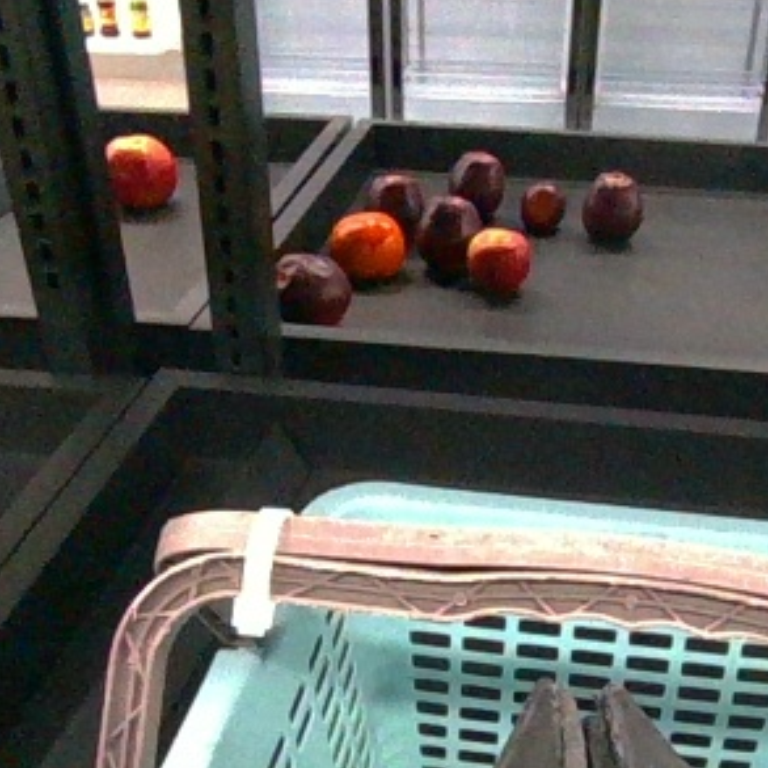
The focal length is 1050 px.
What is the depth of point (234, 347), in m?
0.852
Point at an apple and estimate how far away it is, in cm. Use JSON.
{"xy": [501, 255], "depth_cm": 120.2}
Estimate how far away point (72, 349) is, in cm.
86.0
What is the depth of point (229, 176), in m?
0.771
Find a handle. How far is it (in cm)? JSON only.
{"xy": [433, 572], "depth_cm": 27.8}
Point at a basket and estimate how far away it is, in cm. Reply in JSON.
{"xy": [334, 753], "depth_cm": 46.6}
